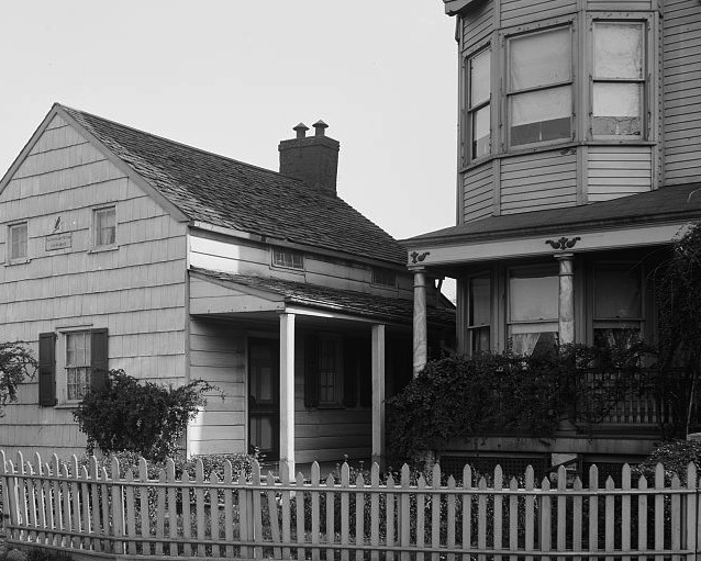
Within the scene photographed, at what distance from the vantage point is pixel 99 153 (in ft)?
58.3

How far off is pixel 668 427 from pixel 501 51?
6578 mm

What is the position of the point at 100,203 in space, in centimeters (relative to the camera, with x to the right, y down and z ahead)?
(-434, -134, 1770)

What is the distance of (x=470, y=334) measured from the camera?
16850 mm

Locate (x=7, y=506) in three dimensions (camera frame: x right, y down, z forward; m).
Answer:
(-3.89, 2.56, 11.50)

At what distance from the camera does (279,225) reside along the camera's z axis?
19.0 metres

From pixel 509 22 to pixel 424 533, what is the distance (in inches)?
382

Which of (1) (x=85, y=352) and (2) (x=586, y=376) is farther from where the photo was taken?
(1) (x=85, y=352)

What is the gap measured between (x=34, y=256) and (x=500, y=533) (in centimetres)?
1230

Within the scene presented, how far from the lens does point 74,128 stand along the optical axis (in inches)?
718

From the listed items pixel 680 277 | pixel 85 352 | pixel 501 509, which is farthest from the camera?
pixel 85 352

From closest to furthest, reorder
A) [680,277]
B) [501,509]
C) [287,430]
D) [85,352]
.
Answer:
[501,509] → [680,277] → [287,430] → [85,352]

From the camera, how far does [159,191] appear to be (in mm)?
16681

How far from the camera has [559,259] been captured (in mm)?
14494

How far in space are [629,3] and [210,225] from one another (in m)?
7.35

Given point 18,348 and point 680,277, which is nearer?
point 680,277

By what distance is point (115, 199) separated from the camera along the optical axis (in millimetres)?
17439

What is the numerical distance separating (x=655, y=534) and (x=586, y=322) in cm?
660

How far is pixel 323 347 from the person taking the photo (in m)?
19.7

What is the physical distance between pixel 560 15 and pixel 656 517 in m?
9.30

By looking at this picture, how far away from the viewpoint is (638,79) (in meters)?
15.5

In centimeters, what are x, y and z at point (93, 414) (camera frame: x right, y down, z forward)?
(-411, 215, 1630)

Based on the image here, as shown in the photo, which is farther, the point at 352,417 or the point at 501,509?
the point at 352,417
